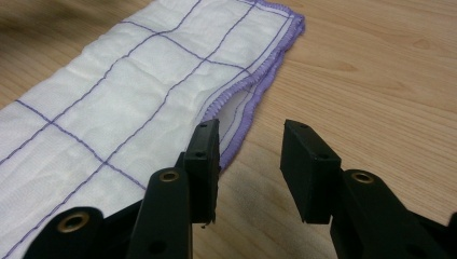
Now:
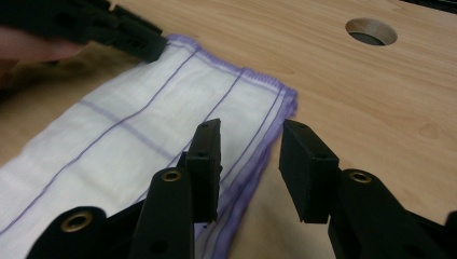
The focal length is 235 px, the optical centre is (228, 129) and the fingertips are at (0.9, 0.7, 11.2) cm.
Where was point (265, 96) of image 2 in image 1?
[277, 18]
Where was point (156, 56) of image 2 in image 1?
out of view
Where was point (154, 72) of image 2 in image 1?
[179, 2]
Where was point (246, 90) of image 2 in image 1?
[260, 14]
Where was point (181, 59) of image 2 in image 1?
out of view
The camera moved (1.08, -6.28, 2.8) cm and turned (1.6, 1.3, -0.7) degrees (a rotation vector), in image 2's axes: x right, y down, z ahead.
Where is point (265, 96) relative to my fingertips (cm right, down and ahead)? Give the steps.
Same point in image 1: (277, 18)
Lens distortion: small
Corrected for the turn = (277, 18) rotated by (-1.6, -1.3, 0.7) degrees = (272, 27)
Parallax in y = 27 − 96 = -69 px
Pixels from centre = 27 − 129 = -102 px
Depth = (focal length × move down − pixels from centre × move ahead) / parallax = (235 × (-6.28) − (-102) × 2.8) / (-69) = (-1475.8 − (-285.6)) / (-69) = -1190.2 / (-69) = 17.2 cm
Right of the camera = (x − centre x) × depth / focal length = (265 − 228) × 17.2 / 235 = 2.7 cm
Down from the camera = (y − centre y) × depth / focal length = (96 − 129) × 17.2 / 235 = -2.4 cm
Offset = (right, down, depth) − fingertips = (2.7, -2.4, 17.2) − (0.9, 0.7, 11.2) = (1.8, -3.1, 6.0) cm
Would the fingertips close on that exact spot? no
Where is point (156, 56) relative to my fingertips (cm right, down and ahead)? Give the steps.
Same point in image 1: out of view, so can't triangulate
Depth by eye ≈ 18.5 cm
Right of the camera = (x − centre x) × depth / focal length = (156 − 228) × 18.5 / 235 = -5.7 cm
Down from the camera = (y − centre y) × depth / focal length = (56 − 129) × 18.5 / 235 = -5.7 cm
Offset = (right, down, depth) − fingertips = (-5.7, -5.7, 18.5) − (0.9, 0.7, 11.2) = (-6.6, -6.4, 7.3) cm
Would the fingertips close on that exact spot? no
